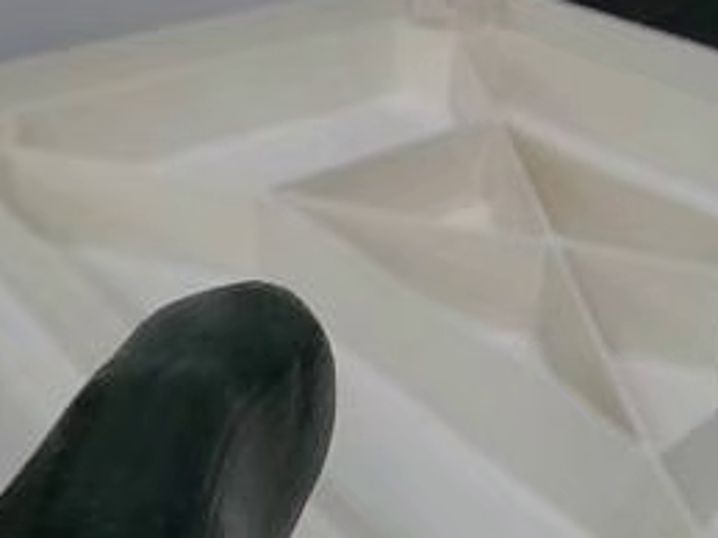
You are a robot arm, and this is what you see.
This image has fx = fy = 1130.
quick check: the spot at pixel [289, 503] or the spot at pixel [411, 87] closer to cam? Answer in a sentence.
The spot at pixel [289, 503] sits closer.

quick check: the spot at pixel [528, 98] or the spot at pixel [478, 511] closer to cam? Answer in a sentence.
The spot at pixel [478, 511] sits closer.

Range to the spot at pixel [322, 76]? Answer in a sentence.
That's 56 cm.

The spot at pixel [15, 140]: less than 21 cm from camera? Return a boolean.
False

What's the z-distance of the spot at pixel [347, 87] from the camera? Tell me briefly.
Estimated at 56 cm.

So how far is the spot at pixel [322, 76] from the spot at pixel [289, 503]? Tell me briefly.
Just about 48 cm.

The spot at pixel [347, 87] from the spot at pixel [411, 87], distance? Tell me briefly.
Straight line: 3 cm.

